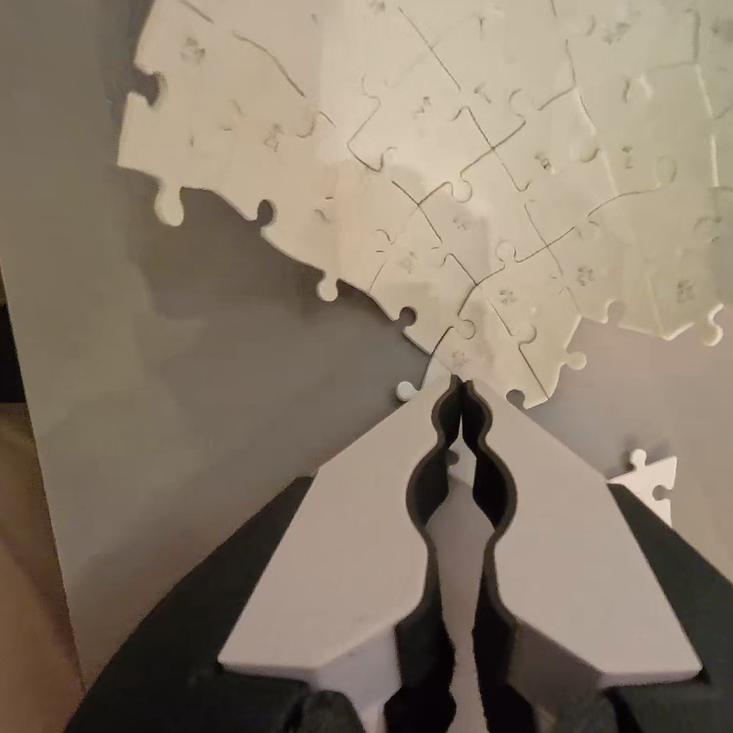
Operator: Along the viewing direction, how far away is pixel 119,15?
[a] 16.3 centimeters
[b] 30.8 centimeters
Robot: a
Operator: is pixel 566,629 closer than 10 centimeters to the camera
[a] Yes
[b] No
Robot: a
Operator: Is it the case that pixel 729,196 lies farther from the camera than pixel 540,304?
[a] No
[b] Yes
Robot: a
